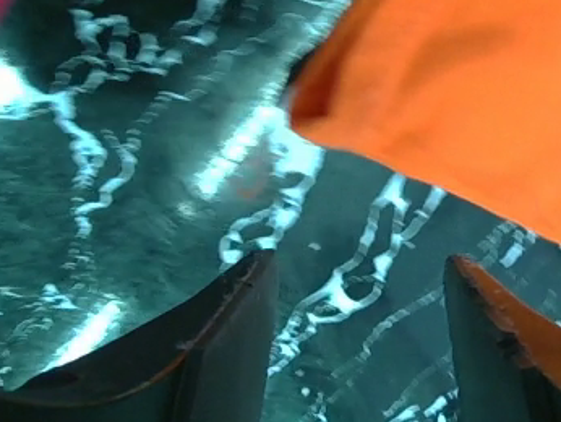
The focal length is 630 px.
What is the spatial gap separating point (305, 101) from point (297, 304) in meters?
0.088

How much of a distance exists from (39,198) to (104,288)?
0.038m

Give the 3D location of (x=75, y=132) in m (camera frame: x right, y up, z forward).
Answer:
(-0.049, 0.019, 0.161)

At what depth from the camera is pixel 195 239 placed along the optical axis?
196 millimetres

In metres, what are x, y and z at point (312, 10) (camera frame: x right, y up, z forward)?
(0.008, 0.051, 0.161)

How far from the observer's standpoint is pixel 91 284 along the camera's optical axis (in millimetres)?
194

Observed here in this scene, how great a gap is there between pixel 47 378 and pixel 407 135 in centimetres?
13.8

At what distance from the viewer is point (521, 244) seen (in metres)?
0.261

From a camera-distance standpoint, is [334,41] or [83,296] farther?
[83,296]

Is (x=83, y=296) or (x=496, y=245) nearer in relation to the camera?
(x=83, y=296)

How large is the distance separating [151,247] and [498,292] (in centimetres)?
11.1

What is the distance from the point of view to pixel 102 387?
0.249 feet

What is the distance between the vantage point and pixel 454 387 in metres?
0.321

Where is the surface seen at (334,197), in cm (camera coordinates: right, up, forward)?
(1.8, 0.5, 20.5)

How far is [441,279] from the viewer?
256 mm

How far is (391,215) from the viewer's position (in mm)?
220

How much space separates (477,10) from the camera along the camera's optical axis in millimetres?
173

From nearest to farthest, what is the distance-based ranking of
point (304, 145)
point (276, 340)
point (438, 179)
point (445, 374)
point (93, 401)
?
1. point (93, 401)
2. point (304, 145)
3. point (438, 179)
4. point (276, 340)
5. point (445, 374)

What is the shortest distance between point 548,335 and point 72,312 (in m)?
0.147

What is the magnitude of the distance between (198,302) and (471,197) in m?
0.141

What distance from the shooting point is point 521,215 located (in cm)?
24.1

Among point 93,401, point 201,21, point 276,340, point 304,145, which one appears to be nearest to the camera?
point 93,401

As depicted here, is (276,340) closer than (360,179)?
No
